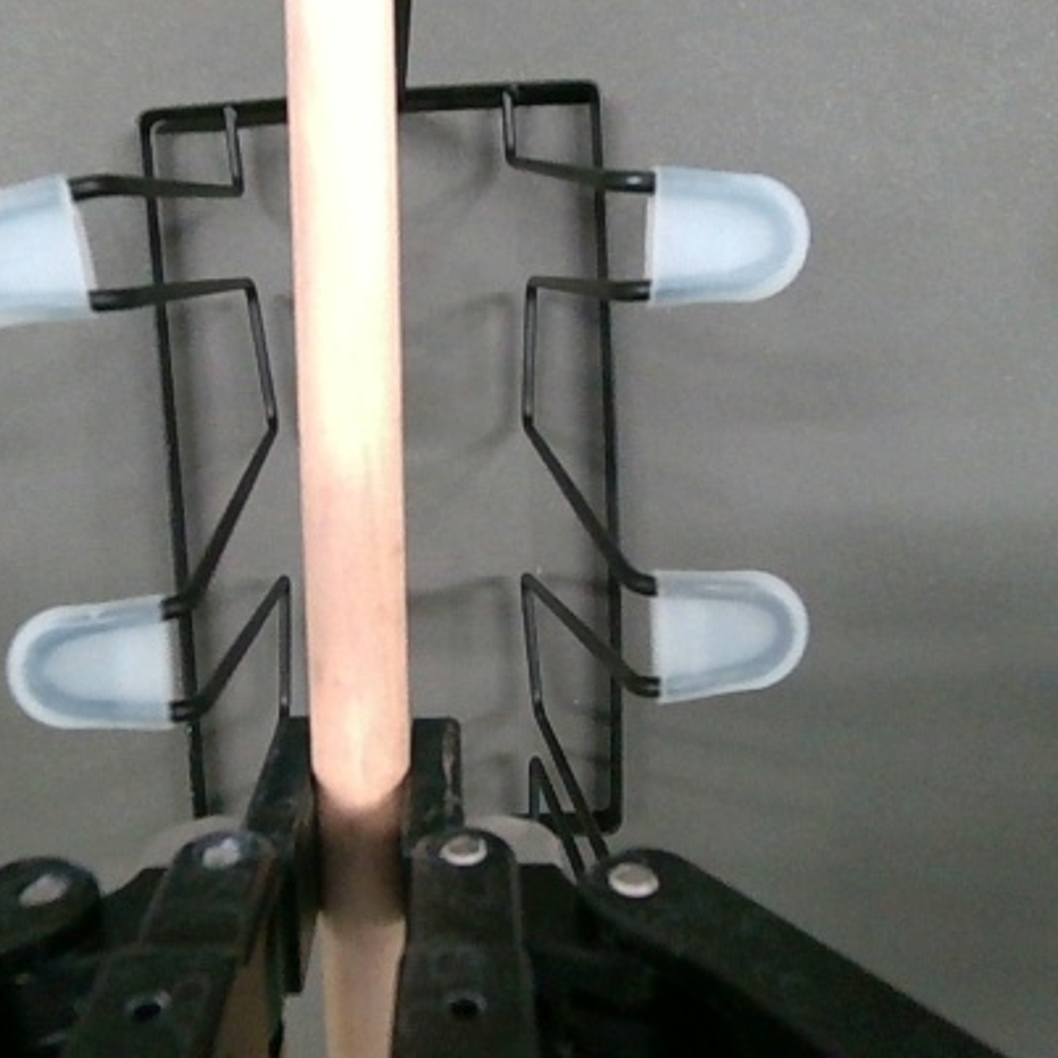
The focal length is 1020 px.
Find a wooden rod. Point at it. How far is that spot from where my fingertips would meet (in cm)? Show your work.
Where the fingertips would meet: pixel (370, 823), depth ≈ 16.4 cm
Wooden rod: pixel (340, 59), depth ≈ 12.3 cm
Forward = object depth - fingertip depth = 12.3 - 16.4 = -4.1 cm
Right of the fingertips ≈ -0.1 cm
Down from the fingertips ≈ -10.8 cm
Distance = sqrt(forward^2 + right^2 + down^2) = sqrt((-4.1)^2 + (-0.1)^2 + (-10.8)^2) = 11.6 cm
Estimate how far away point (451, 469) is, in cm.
31.2
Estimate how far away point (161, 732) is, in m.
0.323
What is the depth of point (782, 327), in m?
0.310
